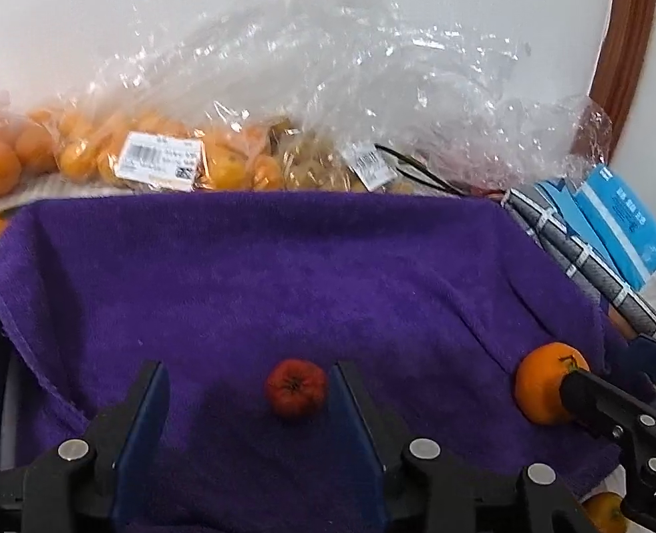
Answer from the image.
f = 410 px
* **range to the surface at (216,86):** 29.5 cm
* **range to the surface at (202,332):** 18.0 cm
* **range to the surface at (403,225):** 27.7 cm
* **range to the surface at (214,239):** 21.9 cm
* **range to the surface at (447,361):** 20.8 cm
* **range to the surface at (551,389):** 17.4 cm
